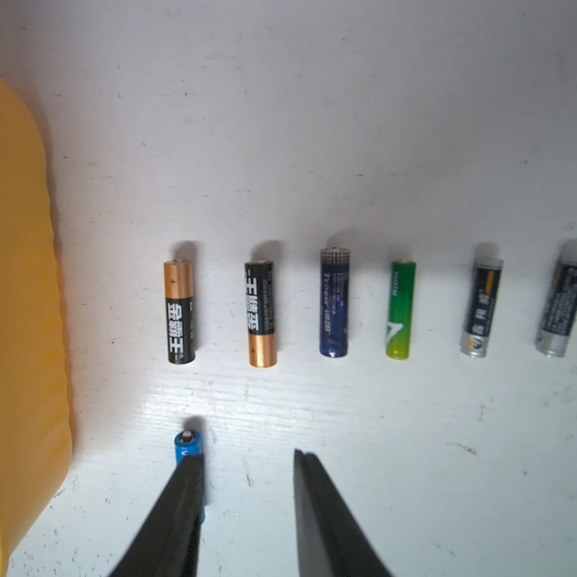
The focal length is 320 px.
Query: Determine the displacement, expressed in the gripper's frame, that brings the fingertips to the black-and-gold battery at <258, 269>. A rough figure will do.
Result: 1 cm right; 3 cm up; 7 cm forward
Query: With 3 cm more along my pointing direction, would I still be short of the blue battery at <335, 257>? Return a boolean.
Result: true
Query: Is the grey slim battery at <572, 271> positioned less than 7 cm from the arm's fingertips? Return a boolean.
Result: false
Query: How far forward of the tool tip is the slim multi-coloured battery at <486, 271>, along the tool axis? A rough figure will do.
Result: approx. 7 cm
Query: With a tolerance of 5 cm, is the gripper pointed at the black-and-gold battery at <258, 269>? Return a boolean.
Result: true
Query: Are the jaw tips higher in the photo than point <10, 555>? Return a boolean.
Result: true
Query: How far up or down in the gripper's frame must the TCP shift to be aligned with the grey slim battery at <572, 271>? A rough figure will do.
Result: 3 cm up
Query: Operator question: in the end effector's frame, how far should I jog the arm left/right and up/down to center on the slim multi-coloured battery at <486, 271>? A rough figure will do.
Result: 10 cm right; 3 cm up
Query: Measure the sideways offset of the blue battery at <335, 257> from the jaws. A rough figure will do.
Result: 4 cm right
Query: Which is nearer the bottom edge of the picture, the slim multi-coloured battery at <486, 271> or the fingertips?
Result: the fingertips
